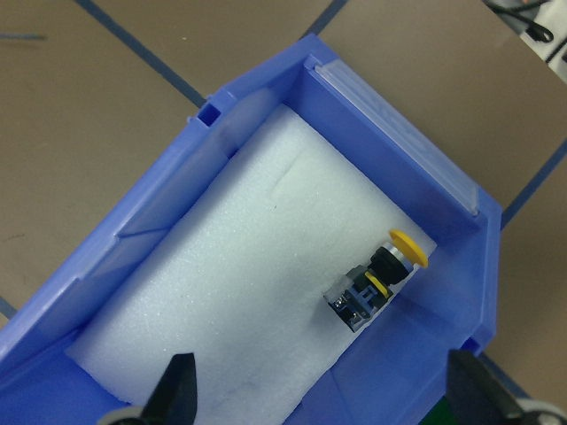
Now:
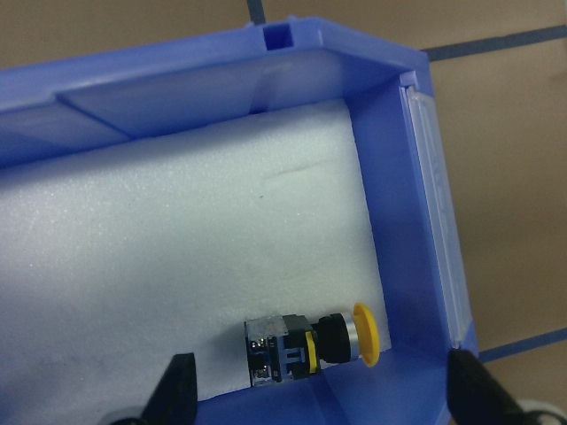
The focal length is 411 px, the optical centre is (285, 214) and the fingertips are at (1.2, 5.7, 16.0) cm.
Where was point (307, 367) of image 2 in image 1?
[381, 295]
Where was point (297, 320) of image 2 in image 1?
[356, 270]
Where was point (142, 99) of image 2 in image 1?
[161, 203]
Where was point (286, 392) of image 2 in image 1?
[382, 323]
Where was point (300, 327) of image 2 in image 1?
[359, 272]
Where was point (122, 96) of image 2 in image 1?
[150, 209]
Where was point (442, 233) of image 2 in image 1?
[412, 147]
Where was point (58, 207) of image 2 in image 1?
[156, 303]
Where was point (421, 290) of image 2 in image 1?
[425, 193]
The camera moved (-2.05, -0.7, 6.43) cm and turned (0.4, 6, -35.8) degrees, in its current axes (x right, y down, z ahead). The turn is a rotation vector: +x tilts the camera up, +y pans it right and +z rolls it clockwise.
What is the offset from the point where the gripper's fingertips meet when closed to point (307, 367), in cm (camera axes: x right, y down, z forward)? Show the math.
In image 1: (381, 295)
Lens distortion: small
Without the rotation = (381, 295) rotated by (-0.4, -6, 35.8) degrees = (274, 324)
Parallax in y = 324 − 367 = -43 px
Pixels from centre = 324 − 214 = 110 px
Depth = (focal length × move down − pixels from centre × move ahead) / parallax = (411 × (-0.7) − 110 × 6.43) / (-43) = (-287.7 − 707.3) / (-43) = -995 / (-43) = 23.1 cm
Right of the camera = (x − centre x) × depth / focal length = (307 − 285) × 23.1 / 411 = 1.2 cm
Down from the camera = (y − centre y) × depth / focal length = (367 − 214) × 23.1 / 411 = 8.6 cm
Offset = (right, down, depth) − fingertips = (1.2, 8.6, 23.1) − (1.2, 5.7, 16.0) = (0.0, 2.9, 7.1) cm
Between the fingers? no
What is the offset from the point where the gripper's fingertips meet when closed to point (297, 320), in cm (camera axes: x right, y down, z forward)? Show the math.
In image 1: (356, 270)
Lens distortion: small
Without the rotation = (356, 270) rotated by (-0.4, -6, 35.8) degrees = (269, 290)
Parallax in y = 290 − 320 = -30 px
Pixels from centre = 290 − 214 = 76 px
Depth = (focal length × move down − pixels from centre × move ahead) / parallax = (411 × (-0.7) − 76 × 6.43) / (-30) = (-287.7 − 488.68) / (-30) = -776.38 / (-30) = 25.9 cm
Right of the camera = (x − centre x) × depth / focal length = (297 − 285) × 25.9 / 411 = 0.8 cm
Down from the camera = (y − centre y) × depth / focal length = (320 − 214) × 25.9 / 411 = 6.7 cm
Offset = (right, down, depth) − fingertips = (0.8, 6.7, 25.9) − (1.2, 5.7, 16.0) = (-0.4, 1.0, 9.9) cm
Between the fingers? no
